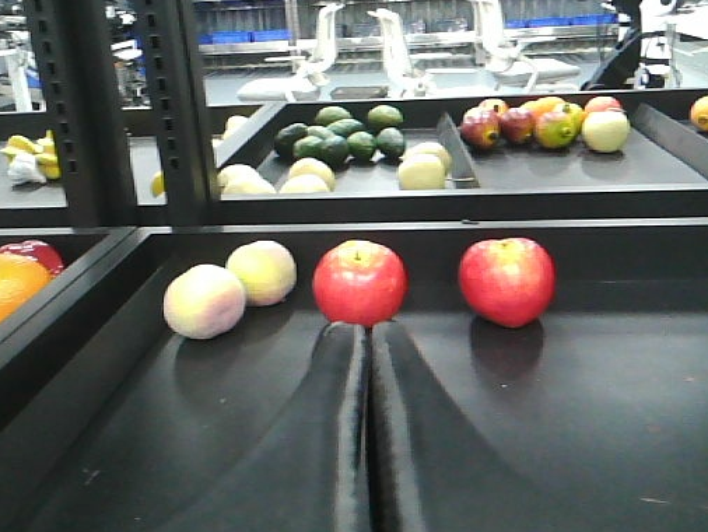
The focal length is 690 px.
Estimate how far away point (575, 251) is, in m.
0.809
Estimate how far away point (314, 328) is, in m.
0.749
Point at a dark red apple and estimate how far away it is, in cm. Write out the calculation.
Position in the image: (507, 273)
Endpoints: (459, 282), (554, 282)
Size in pixels = 554 - 459 = 95 px
True size ~ 9.6 cm
Depth = focal length * true size / size in pixels = 690 * 9.6 / 95 = 69.7 cm
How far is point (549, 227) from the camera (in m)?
0.800
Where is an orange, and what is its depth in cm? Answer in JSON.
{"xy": [0, 280], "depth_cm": 72.8}
